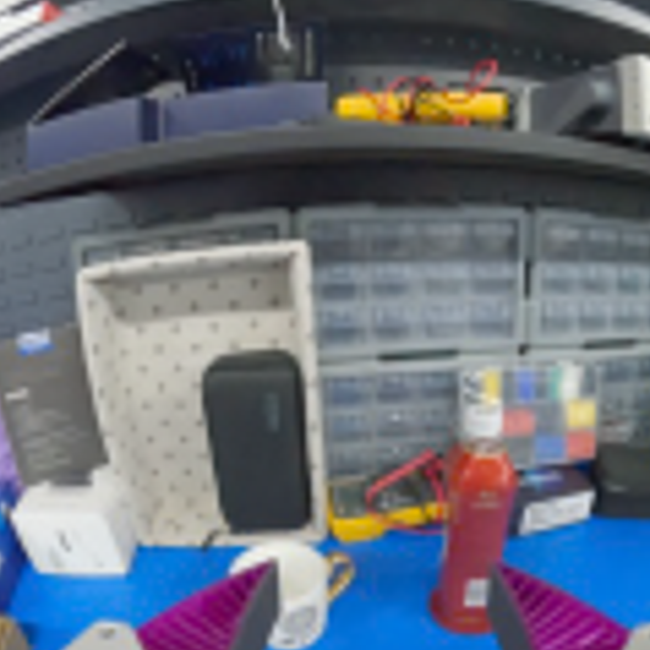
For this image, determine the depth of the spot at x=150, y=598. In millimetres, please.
452 millimetres.
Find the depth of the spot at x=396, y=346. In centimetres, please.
58.7 centimetres.
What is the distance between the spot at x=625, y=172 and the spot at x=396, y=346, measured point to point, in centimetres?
35.3 centimetres.
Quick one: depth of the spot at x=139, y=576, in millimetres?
488 millimetres.
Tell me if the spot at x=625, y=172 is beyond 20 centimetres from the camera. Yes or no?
Yes.
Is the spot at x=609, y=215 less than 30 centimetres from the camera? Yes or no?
No.
